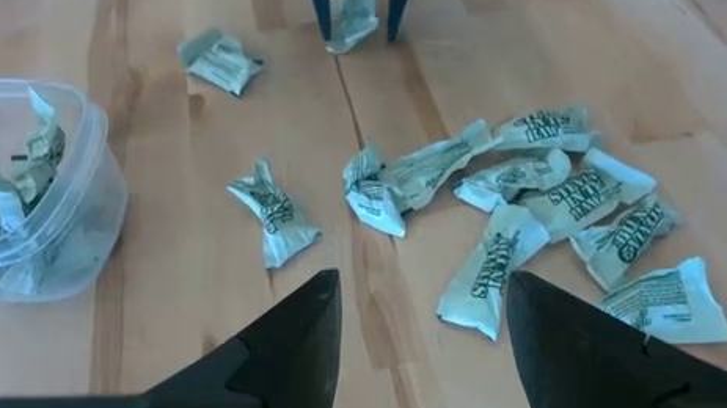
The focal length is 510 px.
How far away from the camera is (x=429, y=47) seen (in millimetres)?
300

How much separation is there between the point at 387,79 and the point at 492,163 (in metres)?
0.08

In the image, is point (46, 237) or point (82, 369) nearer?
point (46, 237)

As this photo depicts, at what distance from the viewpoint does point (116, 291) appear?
0.725 feet

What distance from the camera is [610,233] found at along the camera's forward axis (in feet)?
0.70

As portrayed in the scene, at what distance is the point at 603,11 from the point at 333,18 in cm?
16.8

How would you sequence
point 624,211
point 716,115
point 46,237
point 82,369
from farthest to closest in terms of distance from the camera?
point 716,115 > point 624,211 > point 82,369 > point 46,237

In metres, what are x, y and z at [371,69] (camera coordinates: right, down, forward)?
(0.005, -0.077, 0.291)

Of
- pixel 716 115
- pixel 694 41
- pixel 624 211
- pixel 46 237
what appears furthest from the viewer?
pixel 694 41

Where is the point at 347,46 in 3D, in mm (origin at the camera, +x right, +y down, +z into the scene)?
(-9, -94, 302)

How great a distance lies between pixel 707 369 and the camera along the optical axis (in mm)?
63

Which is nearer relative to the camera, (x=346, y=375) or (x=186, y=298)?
(x=346, y=375)

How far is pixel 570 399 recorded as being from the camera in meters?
0.08

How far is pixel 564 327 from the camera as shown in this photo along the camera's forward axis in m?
0.08

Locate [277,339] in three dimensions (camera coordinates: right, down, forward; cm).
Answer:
(-1.2, 1.9, 7.3)

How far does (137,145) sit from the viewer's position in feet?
0.88

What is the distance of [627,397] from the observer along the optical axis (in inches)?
2.46

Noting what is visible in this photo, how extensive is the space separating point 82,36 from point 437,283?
0.887ft

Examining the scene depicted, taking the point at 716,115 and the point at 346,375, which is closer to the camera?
the point at 346,375

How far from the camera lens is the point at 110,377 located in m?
0.20

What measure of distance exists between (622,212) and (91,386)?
0.759 feet

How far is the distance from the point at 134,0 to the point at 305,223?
0.22 metres

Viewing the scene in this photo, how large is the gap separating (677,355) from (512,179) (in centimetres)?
16.7
